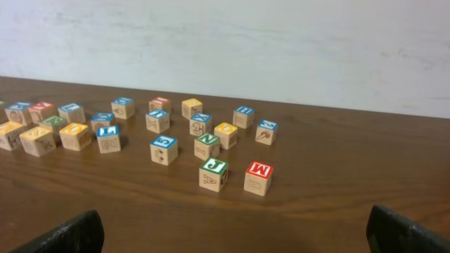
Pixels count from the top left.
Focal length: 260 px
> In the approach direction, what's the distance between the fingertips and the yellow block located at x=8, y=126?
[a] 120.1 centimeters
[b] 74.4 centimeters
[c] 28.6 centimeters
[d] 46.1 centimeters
c
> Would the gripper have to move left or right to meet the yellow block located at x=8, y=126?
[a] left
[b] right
a
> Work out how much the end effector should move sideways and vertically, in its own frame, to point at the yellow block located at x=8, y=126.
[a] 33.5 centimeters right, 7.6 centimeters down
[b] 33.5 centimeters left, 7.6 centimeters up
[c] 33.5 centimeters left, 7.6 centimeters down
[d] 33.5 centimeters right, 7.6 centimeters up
c
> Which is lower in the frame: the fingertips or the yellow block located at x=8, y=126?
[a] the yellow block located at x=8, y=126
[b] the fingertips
b
